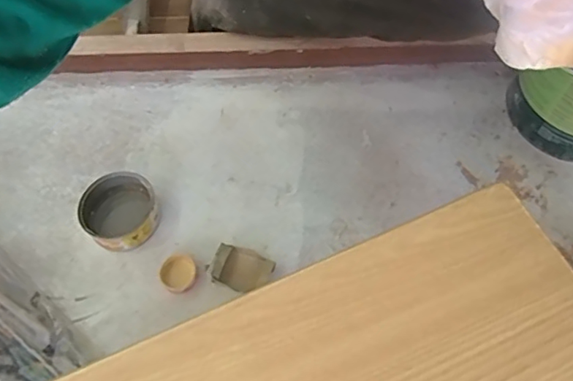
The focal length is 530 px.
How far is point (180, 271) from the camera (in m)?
0.59
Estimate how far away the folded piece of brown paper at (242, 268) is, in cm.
59.6
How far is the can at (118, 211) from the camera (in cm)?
63.0
